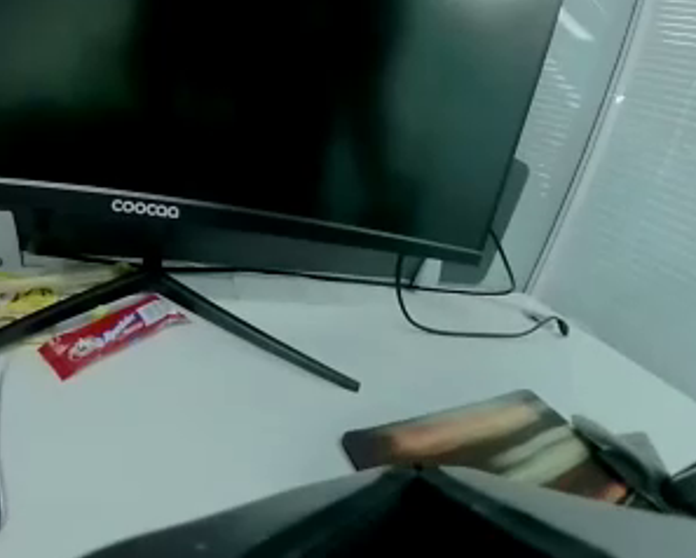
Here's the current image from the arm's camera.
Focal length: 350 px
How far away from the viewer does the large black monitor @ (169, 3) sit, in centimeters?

Approximately 18.2 cm

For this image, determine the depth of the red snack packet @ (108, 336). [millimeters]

Approximately 248 mm

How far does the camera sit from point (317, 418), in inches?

Approximately 9.7 in

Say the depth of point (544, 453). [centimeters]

Approximately 25.3 cm

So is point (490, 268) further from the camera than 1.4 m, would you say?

Nope

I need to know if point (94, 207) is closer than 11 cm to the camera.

Nope

